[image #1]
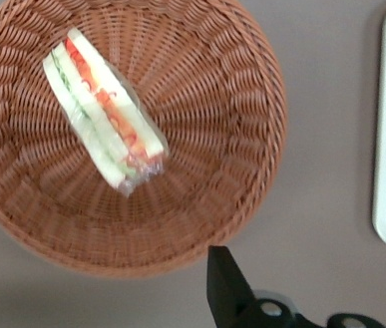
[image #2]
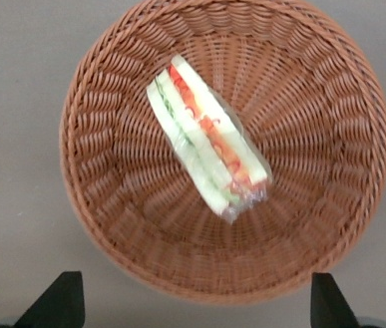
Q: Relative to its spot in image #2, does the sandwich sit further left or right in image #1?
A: left
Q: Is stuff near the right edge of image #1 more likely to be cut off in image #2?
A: yes
